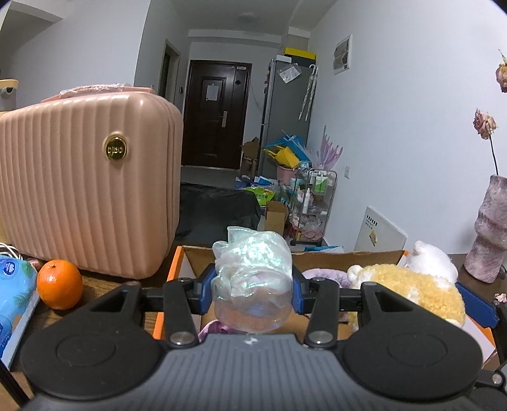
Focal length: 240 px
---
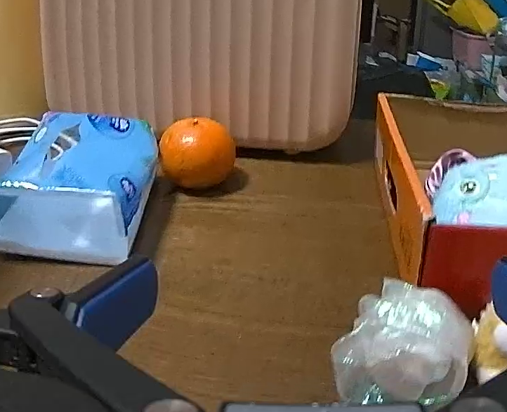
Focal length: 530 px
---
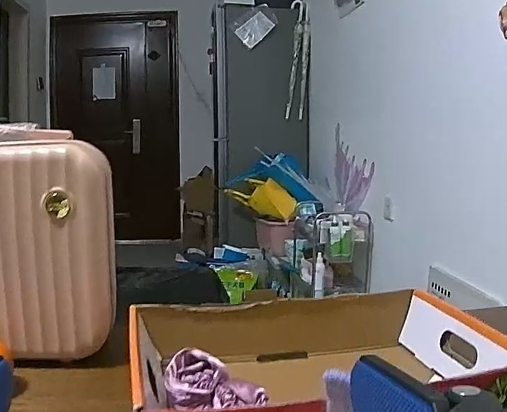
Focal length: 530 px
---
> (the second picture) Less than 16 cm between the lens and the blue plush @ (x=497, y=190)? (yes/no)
No.
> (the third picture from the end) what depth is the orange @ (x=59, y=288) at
18.7 cm.
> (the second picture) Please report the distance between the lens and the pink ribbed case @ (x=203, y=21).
43.1 cm.
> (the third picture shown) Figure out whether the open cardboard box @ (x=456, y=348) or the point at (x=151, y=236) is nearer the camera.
The open cardboard box @ (x=456, y=348).
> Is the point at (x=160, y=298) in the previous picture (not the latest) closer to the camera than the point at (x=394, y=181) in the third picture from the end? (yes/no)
Yes.
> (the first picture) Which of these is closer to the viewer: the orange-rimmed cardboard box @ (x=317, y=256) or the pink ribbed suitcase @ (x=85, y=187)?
The pink ribbed suitcase.
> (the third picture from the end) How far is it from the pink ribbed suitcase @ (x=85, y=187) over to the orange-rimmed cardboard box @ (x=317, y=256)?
28.9 cm.
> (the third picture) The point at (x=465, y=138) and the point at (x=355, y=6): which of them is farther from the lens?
The point at (x=355, y=6).
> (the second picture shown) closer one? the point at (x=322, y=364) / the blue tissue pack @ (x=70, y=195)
The point at (x=322, y=364).
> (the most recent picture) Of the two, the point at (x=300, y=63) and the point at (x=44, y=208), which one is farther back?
The point at (x=300, y=63).
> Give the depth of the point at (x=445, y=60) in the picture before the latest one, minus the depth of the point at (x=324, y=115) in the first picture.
52.2 cm.
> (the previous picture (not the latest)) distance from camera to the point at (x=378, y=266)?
34.1 cm.
